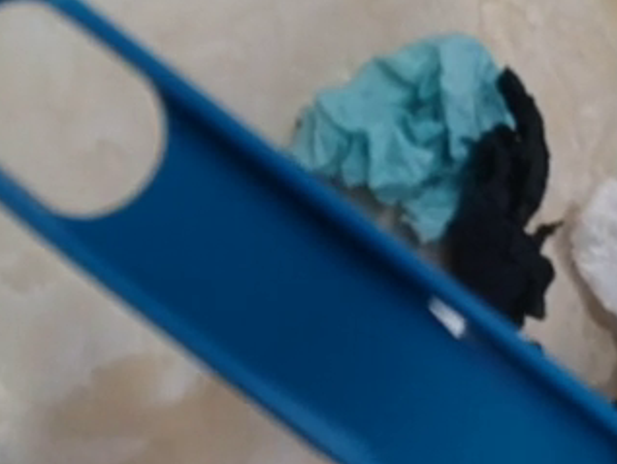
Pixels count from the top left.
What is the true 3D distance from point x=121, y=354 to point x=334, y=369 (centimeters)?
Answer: Looks like 12.0 cm.
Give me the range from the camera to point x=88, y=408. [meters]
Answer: Point x=88, y=408 sits about 0.187 m away.
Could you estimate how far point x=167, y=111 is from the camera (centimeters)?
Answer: About 8.0 cm.
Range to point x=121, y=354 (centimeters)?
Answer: Estimated at 19.3 cm.
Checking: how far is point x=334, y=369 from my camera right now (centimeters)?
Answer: 7.9 cm.
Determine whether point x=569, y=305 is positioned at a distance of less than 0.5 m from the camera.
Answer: yep
